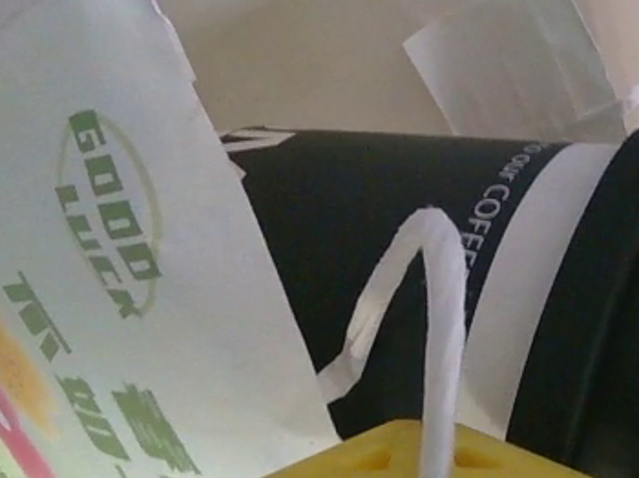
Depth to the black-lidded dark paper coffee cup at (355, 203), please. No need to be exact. Roughly 13 centimetres.
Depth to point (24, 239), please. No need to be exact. Roughly 16 centimetres.
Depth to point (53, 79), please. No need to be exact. Roughly 13 centimetres.
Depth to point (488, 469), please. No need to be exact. Roughly 8 centimetres.
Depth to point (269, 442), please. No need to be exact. Roughly 13 centimetres.
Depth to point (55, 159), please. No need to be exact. Roughly 14 centimetres.
